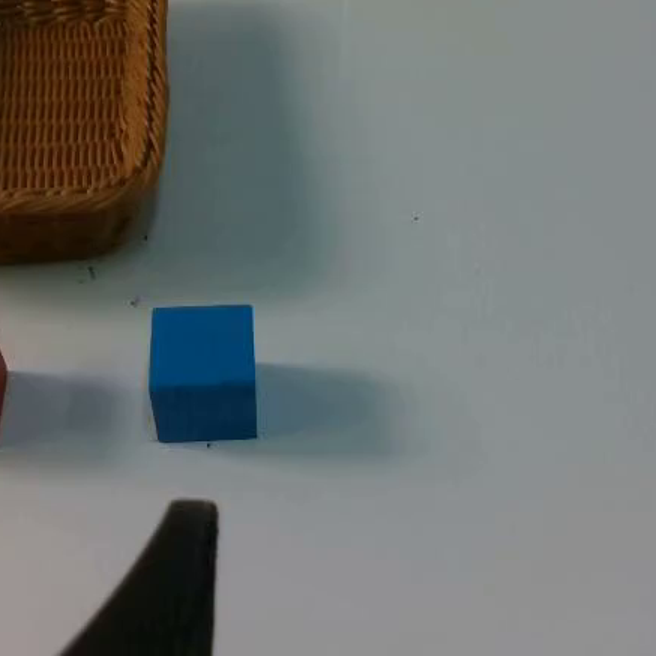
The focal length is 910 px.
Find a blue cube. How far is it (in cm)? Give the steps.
Pixel: (203, 344)
Opposite edges: (199, 306), (204, 440)
Span in the image = √((204 - 199)² + (440 - 306)²) = 134 px
Real span ≈ 6.8 cm
Depth = focal length × real span / span in the image = 910 × 6.8 / 134 = 46.2 cm
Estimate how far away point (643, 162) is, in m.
0.602
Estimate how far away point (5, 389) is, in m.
0.489
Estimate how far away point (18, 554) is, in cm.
42.7
